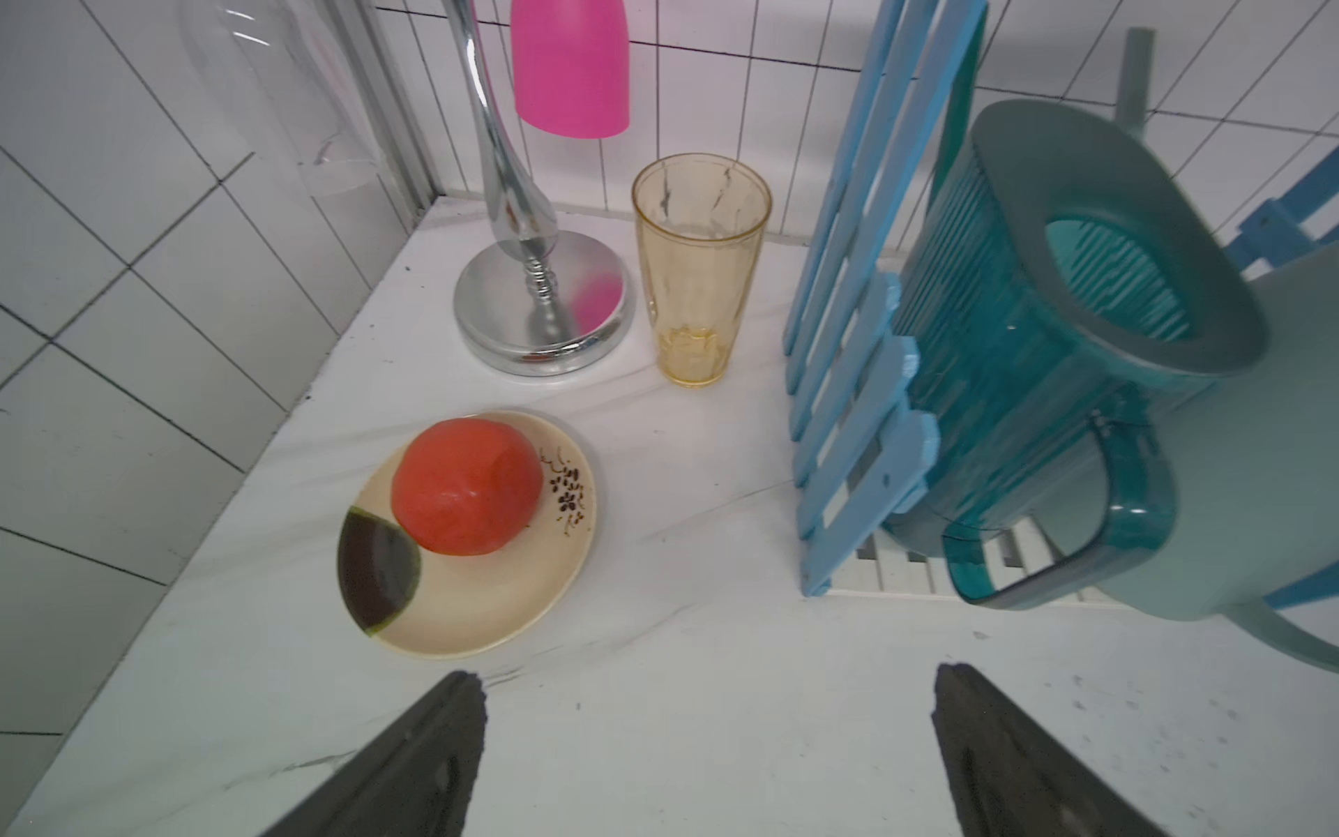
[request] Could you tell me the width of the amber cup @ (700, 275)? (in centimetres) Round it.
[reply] 7
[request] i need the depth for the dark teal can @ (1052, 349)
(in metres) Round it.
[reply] 0.16
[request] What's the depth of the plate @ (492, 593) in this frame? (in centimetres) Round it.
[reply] 28
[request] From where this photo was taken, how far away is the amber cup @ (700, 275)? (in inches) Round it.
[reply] 11
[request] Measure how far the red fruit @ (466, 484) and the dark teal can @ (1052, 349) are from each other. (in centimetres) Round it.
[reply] 27
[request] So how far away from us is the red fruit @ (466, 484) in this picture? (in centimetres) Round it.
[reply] 25
